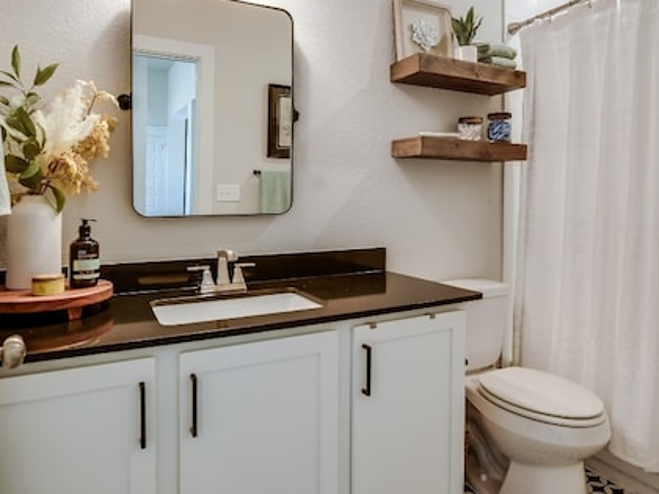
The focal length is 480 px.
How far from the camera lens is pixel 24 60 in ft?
4.46

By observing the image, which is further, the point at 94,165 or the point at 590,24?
the point at 590,24

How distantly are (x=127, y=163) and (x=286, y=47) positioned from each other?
690 mm

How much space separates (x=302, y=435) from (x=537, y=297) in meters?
1.29

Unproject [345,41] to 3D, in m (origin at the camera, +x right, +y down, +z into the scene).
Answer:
(0.07, -0.82, 1.84)

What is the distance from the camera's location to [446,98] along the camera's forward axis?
2090 millimetres

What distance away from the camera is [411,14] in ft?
6.37

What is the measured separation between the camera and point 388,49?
193cm

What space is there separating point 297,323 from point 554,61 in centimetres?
161

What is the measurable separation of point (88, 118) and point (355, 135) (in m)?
0.99

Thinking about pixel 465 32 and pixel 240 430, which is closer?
pixel 240 430

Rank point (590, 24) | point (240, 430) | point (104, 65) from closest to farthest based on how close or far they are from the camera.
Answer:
point (240, 430) < point (104, 65) < point (590, 24)

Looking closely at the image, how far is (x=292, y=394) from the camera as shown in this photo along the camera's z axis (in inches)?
49.4

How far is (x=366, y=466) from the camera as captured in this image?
1.40 meters

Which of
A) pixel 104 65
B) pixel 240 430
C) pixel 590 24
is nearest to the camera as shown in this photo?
pixel 240 430

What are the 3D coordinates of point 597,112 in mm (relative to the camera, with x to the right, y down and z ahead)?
(1047, -530, 1821)

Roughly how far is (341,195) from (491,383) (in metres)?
0.90

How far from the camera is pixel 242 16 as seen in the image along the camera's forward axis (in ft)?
5.30

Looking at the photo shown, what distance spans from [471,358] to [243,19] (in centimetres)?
157

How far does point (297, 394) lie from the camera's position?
1.26 metres

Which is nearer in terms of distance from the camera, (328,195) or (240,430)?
(240,430)

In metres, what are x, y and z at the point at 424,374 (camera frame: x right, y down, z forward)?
(0.29, 0.38, 1.47)

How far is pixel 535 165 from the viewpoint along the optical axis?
6.67 feet
